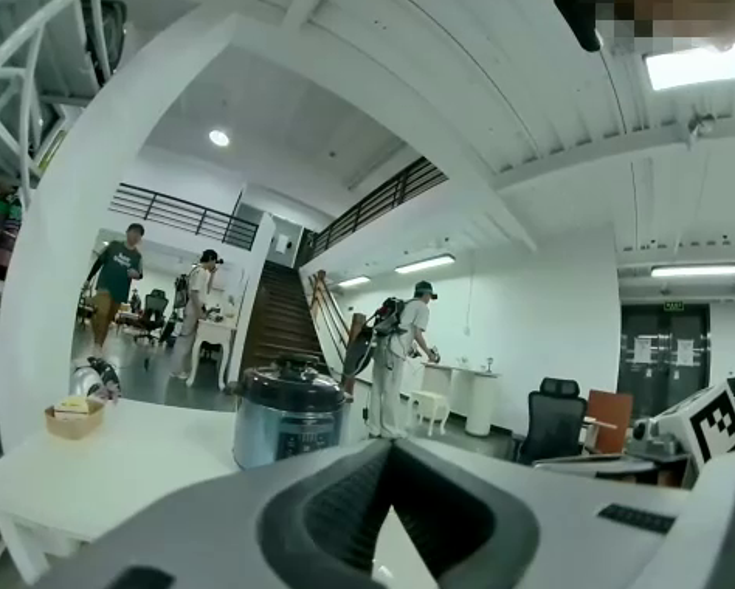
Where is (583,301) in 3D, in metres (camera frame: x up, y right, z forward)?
(-0.004, 2.402, 2.001)

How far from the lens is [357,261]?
462.7 centimetres

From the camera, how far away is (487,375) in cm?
234.0

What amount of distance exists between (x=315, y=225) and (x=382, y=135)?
12.055ft

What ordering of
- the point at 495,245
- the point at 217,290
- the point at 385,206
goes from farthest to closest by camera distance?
the point at 217,290 > the point at 385,206 > the point at 495,245

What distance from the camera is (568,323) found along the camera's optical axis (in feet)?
6.83

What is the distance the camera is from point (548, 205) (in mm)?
2068

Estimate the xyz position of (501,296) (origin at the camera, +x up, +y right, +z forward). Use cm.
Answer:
(0.3, 181.5, 288.1)

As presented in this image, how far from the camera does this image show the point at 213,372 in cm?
298.2

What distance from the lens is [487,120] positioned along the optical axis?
1474 millimetres

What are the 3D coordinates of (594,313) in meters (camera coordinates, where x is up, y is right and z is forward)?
(-0.133, 2.448, 1.869)

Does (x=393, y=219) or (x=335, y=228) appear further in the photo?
(x=335, y=228)

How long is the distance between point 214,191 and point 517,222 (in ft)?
23.59

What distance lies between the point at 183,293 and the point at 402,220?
2959mm

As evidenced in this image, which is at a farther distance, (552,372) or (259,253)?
(259,253)

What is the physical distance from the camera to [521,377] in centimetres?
232.7

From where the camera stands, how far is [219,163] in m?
5.80

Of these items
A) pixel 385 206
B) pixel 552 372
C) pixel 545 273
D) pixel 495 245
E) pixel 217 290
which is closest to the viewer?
pixel 552 372

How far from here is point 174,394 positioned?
71.87 inches

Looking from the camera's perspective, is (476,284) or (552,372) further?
(476,284)

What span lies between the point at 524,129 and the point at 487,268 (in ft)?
6.82

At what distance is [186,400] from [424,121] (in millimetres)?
3033

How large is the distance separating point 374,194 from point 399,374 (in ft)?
11.70
